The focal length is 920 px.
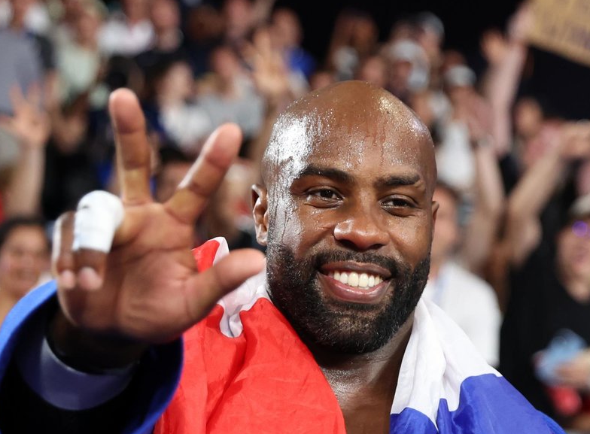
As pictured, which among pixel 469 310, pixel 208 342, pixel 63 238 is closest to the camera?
pixel 63 238

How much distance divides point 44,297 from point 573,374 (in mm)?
2858

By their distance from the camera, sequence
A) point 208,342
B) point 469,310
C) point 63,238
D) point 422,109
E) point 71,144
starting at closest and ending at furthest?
point 63,238 < point 208,342 < point 469,310 < point 71,144 < point 422,109

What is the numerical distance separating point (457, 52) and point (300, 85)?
2402 mm

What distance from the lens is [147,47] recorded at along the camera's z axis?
581 centimetres

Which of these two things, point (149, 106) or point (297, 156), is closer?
point (297, 156)

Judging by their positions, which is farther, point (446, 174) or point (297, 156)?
point (446, 174)

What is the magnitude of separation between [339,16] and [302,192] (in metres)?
6.94

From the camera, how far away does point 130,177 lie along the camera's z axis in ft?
4.00

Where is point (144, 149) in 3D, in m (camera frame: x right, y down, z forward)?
(-0.20, -0.09, 1.22)

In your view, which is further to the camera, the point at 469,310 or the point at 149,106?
the point at 149,106

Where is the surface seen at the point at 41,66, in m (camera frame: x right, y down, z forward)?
(-1.34, -0.80, 4.92)

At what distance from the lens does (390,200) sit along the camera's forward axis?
1.77 metres

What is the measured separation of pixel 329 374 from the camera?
1.79 metres

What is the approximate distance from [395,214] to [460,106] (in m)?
4.23

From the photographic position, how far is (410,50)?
6.53 metres

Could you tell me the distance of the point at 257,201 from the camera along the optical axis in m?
1.98

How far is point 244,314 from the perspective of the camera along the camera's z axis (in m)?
1.72

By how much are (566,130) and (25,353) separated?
4.07 meters

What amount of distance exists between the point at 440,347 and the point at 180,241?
0.78 m

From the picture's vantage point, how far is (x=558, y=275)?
4.02 metres

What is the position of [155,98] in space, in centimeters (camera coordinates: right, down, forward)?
(-77, -65, 509)

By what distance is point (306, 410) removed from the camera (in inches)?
61.2
